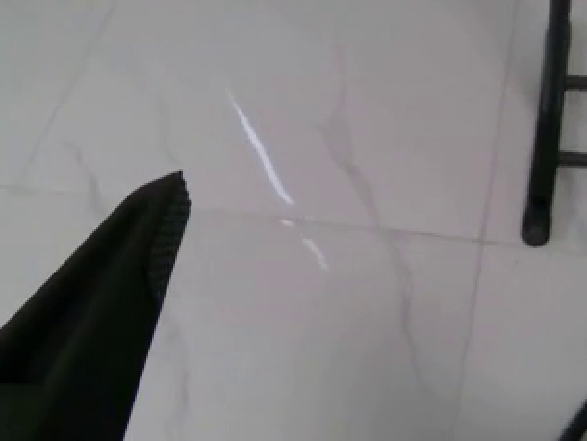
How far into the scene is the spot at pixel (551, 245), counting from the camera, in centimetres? 82.5cm.
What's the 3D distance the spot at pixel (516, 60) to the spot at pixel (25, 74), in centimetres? 91.5cm.
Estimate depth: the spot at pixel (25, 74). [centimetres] 126.1cm.
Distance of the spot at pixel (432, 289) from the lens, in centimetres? 84.7cm.
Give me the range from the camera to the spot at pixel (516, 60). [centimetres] 97.6cm.
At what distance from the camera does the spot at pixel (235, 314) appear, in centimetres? 91.2cm.
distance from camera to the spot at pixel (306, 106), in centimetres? 104.9cm.
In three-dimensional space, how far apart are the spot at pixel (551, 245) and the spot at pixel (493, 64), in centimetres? 33.1cm.
